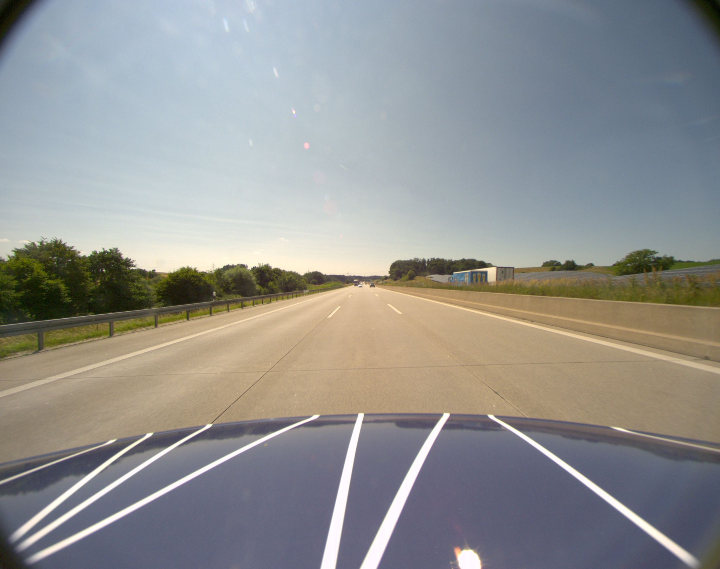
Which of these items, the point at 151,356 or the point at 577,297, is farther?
the point at 577,297

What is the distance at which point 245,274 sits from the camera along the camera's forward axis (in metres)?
62.3

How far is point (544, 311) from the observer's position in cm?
852

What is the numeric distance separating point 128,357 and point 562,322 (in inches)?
477

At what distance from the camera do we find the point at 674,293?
6.30 meters

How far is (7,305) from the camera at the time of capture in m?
25.0

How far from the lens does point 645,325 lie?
18.0ft

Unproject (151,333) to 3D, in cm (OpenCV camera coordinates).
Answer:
(-822, 180, 990)

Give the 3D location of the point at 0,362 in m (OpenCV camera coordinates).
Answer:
(-9.14, 1.90, 6.40)

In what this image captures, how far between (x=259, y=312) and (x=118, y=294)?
4294cm

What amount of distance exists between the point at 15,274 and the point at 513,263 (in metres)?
61.1

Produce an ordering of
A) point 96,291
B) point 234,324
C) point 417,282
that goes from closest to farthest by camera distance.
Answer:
point 234,324
point 417,282
point 96,291

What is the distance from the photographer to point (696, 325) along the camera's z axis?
467 centimetres

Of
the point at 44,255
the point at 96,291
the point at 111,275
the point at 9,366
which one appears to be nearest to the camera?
the point at 9,366

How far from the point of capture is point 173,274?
4488cm

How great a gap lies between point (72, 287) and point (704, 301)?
55163 mm

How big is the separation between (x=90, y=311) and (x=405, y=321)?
4859 centimetres

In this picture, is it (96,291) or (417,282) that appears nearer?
(417,282)

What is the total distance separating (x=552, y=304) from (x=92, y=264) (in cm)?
5810

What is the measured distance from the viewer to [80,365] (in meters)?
5.92

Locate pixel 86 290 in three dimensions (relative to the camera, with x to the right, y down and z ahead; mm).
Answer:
(-39690, 447, 36484)

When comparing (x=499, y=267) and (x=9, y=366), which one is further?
(x=499, y=267)

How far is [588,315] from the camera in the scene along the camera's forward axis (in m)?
6.89
